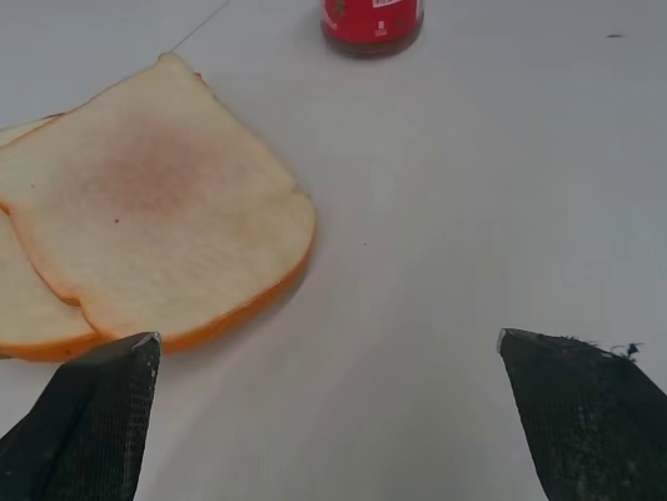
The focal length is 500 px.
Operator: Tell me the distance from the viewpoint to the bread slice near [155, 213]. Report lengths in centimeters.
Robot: 19.2 centimeters
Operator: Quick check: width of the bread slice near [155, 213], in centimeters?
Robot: 10.2 centimeters
